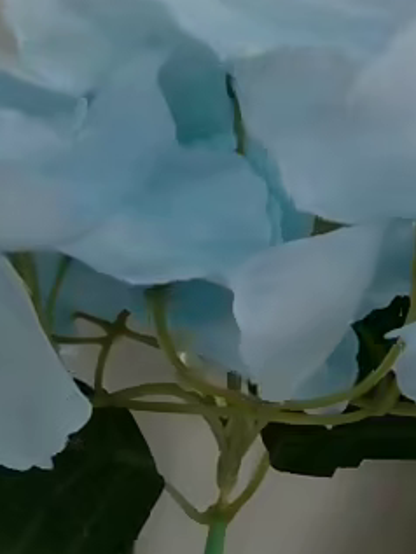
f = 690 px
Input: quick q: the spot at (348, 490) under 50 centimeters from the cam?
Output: Yes.
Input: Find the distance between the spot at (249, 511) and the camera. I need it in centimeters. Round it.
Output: It's roughly 18 centimeters from the lens.
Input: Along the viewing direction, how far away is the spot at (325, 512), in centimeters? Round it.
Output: Estimated at 19 centimeters.
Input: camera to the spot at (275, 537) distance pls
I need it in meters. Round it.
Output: 0.19 meters, roughly.
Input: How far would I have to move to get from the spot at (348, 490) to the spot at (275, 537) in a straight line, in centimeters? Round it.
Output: Roughly 2 centimeters.
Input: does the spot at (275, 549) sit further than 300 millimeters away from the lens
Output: No.
